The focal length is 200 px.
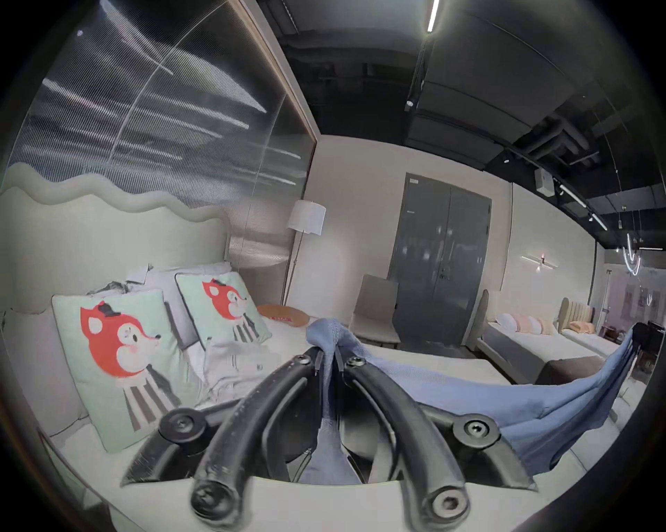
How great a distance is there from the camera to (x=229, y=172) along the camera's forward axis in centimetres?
115.3

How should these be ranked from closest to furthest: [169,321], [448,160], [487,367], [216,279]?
[169,321] → [216,279] → [487,367] → [448,160]

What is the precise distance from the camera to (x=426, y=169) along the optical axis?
2.431 m

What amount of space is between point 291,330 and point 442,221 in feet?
7.996

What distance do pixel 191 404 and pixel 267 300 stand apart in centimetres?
187.8

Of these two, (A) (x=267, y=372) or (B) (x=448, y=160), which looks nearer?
(A) (x=267, y=372)

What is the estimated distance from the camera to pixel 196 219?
0.927 meters

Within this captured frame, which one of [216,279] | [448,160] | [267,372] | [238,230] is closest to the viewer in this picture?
[267,372]

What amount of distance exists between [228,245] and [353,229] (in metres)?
1.748

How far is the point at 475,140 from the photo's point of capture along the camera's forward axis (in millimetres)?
1727

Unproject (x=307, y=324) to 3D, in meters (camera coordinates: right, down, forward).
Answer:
(-0.212, 0.474, 1.538)

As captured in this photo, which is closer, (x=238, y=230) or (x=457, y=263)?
(x=238, y=230)

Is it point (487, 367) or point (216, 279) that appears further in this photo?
point (487, 367)

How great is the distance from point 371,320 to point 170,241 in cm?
168.4

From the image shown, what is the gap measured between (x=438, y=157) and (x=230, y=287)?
121.46 inches

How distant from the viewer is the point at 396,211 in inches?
100.17

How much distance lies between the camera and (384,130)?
8.172ft

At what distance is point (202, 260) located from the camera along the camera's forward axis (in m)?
0.997

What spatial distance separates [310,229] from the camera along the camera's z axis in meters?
1.960

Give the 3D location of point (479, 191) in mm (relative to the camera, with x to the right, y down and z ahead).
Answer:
(2215, -1132, 2314)

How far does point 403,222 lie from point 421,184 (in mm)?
626

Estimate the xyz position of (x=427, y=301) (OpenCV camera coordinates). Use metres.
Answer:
(1.326, 0.506, 2.557)

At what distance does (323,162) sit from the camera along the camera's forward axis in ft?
8.710
